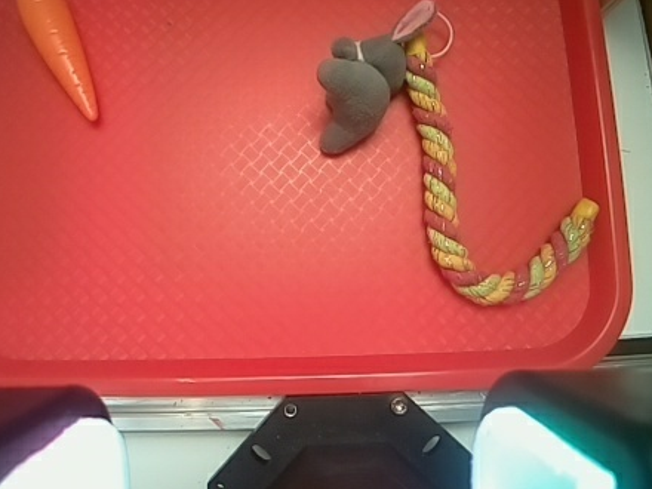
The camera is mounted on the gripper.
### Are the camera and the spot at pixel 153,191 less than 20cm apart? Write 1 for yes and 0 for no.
0

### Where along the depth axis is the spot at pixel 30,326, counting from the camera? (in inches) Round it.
Approximately 11in.

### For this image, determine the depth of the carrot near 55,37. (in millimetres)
Approximately 271mm.

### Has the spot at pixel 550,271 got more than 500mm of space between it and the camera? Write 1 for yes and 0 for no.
0

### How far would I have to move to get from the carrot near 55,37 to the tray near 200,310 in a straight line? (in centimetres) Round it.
Approximately 18cm.

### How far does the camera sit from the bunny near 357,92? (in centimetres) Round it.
Approximately 26cm.

